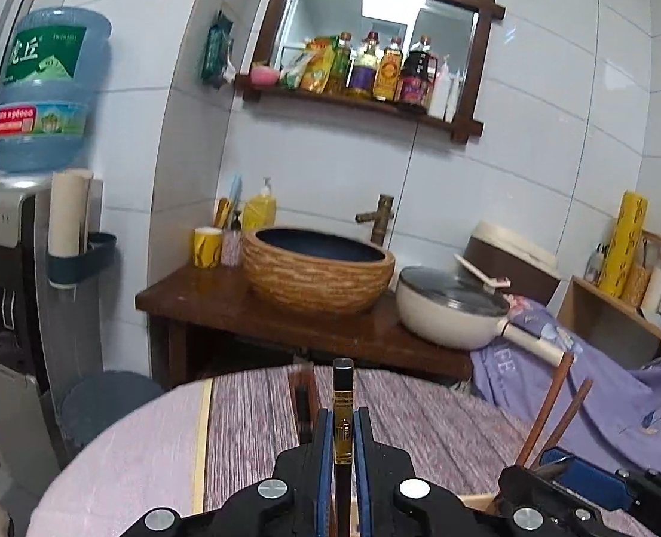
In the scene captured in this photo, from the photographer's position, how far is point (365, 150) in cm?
110.3

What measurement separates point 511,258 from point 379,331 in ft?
1.370

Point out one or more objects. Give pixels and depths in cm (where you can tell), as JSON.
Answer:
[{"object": "white pan", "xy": [450, 304], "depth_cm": 74.1}, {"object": "water dispenser", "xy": [5, 292]}, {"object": "woven basin", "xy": [319, 275], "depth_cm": 75.9}, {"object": "dark chopstick", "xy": [343, 400]}]

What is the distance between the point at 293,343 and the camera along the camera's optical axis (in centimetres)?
75.9

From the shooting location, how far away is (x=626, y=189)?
103.3cm

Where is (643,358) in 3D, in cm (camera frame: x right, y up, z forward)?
(93.5, -22.7, 77.2)

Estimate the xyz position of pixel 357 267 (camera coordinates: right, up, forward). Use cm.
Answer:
(5.6, 0.3, 77.4)

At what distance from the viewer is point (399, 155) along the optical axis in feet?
3.604

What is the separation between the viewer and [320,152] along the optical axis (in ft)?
3.654

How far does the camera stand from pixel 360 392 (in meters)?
0.562

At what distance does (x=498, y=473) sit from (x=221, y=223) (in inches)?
39.35

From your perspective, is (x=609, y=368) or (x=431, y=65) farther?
(x=431, y=65)

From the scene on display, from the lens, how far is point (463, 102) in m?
1.007

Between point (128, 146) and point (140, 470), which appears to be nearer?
point (140, 470)

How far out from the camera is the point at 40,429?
0.619m

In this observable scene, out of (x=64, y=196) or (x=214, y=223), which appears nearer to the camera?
(x=64, y=196)

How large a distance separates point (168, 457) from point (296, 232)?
80.2 cm

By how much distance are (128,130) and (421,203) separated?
34.08 inches
